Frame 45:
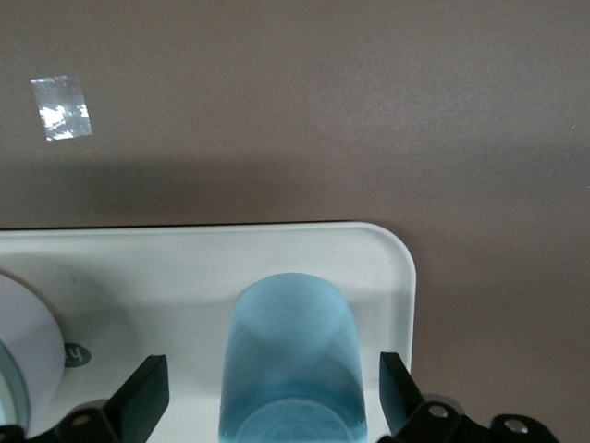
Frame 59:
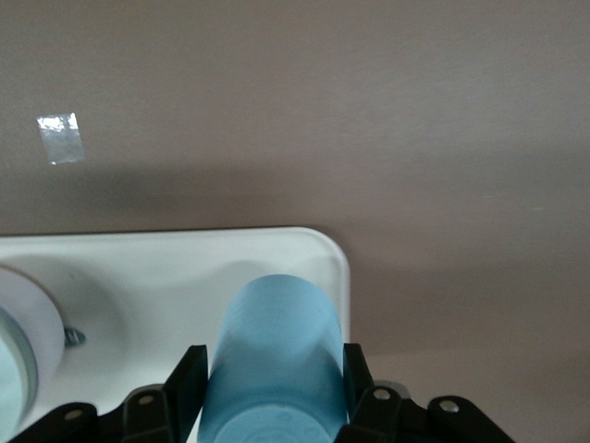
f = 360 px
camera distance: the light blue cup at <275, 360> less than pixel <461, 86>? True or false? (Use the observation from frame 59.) True.
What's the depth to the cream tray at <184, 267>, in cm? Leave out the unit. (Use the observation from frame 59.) 24.8
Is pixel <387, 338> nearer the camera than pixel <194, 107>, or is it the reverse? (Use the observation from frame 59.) pixel <194, 107>
